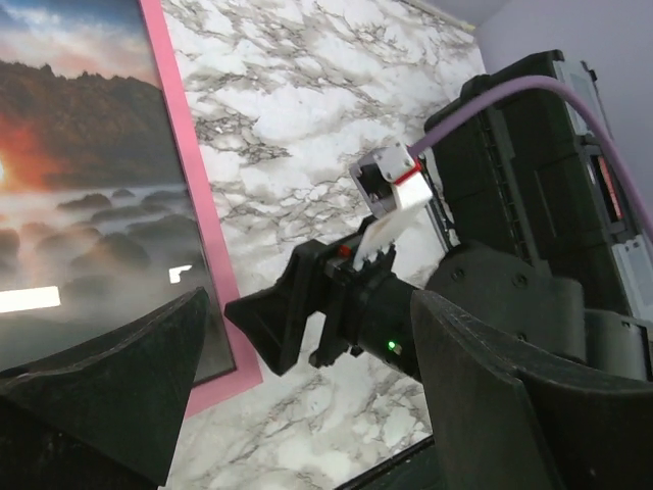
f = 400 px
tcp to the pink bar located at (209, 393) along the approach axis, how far Close to 4.6 cm.
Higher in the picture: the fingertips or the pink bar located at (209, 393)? In the picture, the fingertips appear higher than the pink bar located at (209, 393).
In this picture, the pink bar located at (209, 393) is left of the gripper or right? Left, judging by the image.
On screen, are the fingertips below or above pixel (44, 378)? In the photo, the fingertips are above pixel (44, 378).
